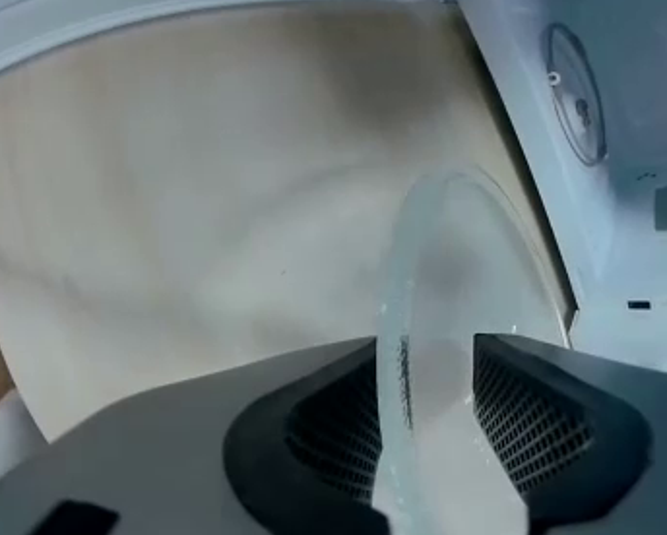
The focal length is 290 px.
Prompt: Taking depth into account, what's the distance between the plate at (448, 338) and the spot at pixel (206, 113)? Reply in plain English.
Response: 180 mm

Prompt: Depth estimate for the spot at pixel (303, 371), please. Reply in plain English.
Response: The depth is 90 mm.

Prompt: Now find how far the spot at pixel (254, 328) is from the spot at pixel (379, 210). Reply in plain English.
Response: It's about 84 mm.

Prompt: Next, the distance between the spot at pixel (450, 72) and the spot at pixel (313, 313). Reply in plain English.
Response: Roughly 189 mm.

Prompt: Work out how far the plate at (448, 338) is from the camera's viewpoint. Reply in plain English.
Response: That's 181 mm.

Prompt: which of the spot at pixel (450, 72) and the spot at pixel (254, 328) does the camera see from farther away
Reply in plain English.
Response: The spot at pixel (450, 72) is the more distant one.

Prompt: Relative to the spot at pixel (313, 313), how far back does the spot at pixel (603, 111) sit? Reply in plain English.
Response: Close to 101 mm.

